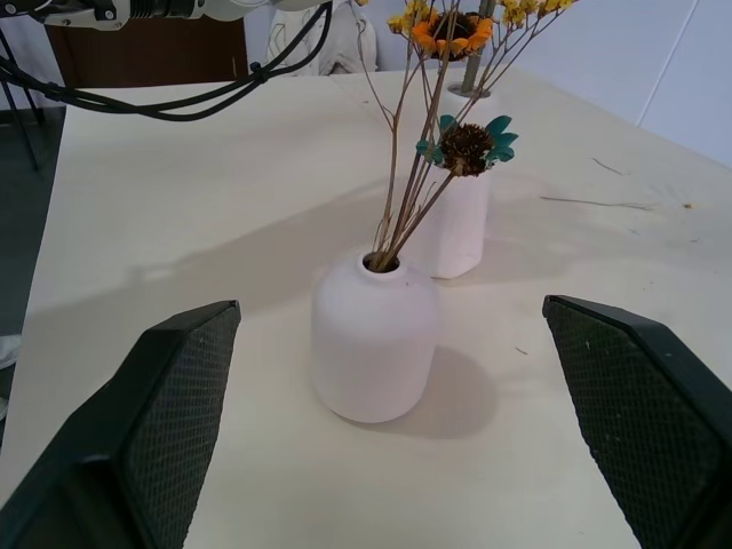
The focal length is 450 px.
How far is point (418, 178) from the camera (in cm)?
22.0
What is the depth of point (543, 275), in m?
0.39
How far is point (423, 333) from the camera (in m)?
0.23
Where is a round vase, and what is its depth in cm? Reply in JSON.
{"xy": [378, 323], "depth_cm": 22.0}
